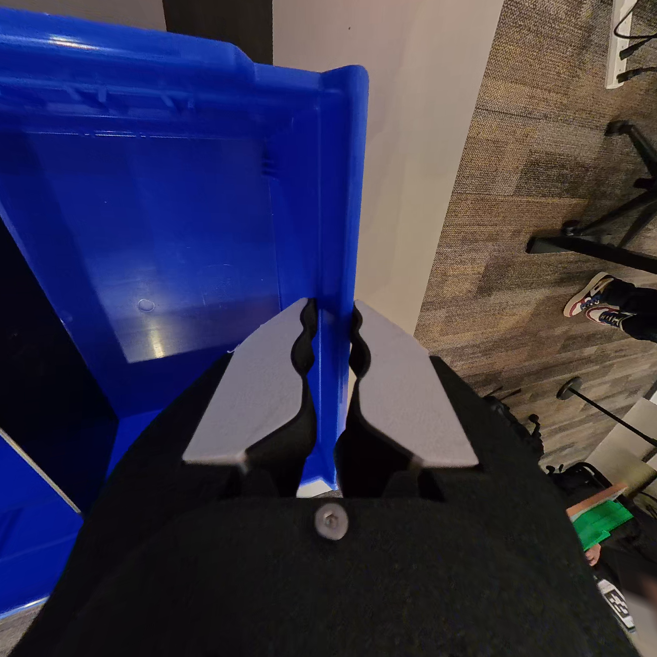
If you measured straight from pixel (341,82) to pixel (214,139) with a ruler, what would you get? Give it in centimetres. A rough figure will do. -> 10
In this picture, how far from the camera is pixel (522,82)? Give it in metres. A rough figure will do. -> 0.92
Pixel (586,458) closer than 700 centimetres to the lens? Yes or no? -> Yes
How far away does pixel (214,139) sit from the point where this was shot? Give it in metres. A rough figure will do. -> 0.15
